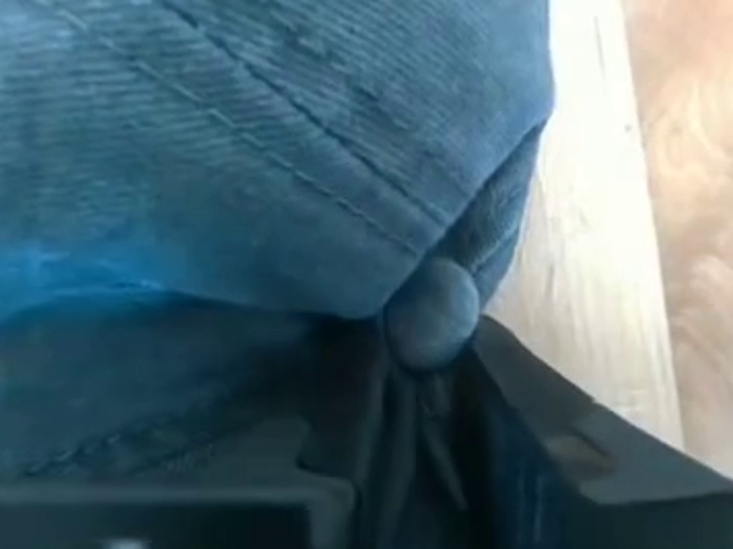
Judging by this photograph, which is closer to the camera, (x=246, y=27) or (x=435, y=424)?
(x=246, y=27)

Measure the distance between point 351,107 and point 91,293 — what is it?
0.150 ft

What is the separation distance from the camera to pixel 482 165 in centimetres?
9.1

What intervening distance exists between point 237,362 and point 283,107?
0.038 metres

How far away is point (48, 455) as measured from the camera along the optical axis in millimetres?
96

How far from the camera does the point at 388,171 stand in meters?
0.084

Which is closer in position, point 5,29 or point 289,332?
point 5,29

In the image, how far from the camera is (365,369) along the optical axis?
0.280 ft

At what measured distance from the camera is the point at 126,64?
0.075 m

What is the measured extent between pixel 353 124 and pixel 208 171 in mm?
18

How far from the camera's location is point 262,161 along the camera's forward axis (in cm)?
8.1

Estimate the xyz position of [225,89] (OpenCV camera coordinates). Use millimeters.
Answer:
(-16, -22, 77)

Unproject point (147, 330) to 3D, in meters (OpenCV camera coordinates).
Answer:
(-0.032, 0.008, 0.096)

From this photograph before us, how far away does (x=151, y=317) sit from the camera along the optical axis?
0.096m

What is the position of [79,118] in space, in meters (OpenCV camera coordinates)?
(-0.034, -0.018, 0.077)

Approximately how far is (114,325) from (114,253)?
1.5cm

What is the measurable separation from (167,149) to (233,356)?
0.105 feet

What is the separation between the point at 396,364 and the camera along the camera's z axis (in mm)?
94

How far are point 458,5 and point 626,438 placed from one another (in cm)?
5.5

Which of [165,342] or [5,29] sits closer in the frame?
[5,29]

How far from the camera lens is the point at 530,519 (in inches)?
2.89
